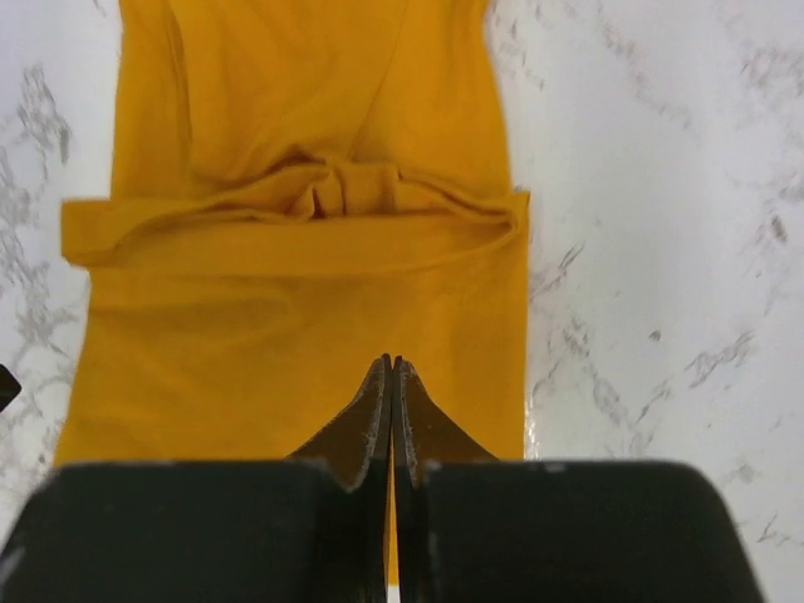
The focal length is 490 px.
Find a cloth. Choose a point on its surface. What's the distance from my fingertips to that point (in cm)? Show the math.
Where the fingertips would meet: at (393, 371), depth ≈ 14.9 cm
Cloth: at (314, 214), depth ≈ 22.4 cm
Ahead = object depth − fingertip depth = 22.4 − 14.9 = 7.5 cm
Right of the fingertips ≈ -3.7 cm
Down from the fingertips ≈ -6.1 cm
Straight-line distance = √(ahead² + right² + down²) = √(7.5² + (-3.7)² + (-6.1)²) = 10.4 cm
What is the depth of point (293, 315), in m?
0.246
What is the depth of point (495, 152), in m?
0.242
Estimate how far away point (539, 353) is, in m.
0.245
